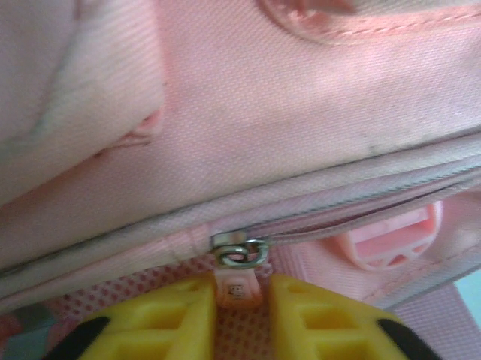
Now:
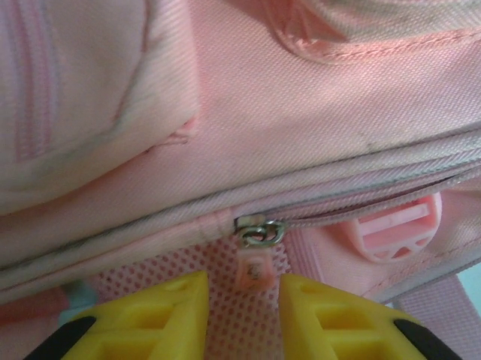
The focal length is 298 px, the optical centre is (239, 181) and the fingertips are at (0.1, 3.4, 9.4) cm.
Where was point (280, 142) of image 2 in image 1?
[268, 144]
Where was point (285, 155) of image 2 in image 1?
[273, 161]
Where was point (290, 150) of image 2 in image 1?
[279, 155]
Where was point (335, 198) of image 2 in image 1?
[329, 210]
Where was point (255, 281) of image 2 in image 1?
[238, 301]
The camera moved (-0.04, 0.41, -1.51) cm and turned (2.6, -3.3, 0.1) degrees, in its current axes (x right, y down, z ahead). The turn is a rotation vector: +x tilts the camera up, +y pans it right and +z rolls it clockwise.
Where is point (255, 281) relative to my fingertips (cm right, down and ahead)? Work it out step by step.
Match in image 1: (238, 301)
Lens distortion: small
With the camera's turn undone = (238, 301) rotated by (-2.6, 3.3, -0.1) degrees = (256, 317)
Shift in y = 317 - 281 = 36 px
Pixels from centre = 317 - 181 = 136 px
Depth = (focal length * move down - pixels from centre * move ahead) / shift = (298 * 0.41 - 136 * (-1.51)) / 36 = (122.18 - (-205.36)) / 36 = 327.54 / 36 = 9.1 cm
Right of the camera = (x - centre x) * depth / focal length = (255 - 239) * 9.1 / 298 = 0.5 cm
Down from the camera = (y - centre y) * depth / focal length = (281 - 181) * 9.1 / 298 = 3.1 cm
From the fingertips = (right, down, depth) - fingertips = (0.5, 3.1, 9.1) - (0.1, 3.4, 9.4) = (0.4, -0.3, -0.3) cm
Would closing now pinch that exact spot? yes
